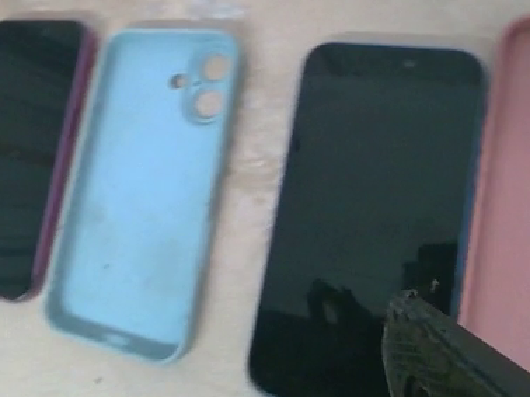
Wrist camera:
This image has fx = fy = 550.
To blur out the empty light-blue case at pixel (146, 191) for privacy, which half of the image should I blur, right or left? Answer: Left.
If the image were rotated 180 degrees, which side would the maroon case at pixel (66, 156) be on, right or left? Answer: Right.
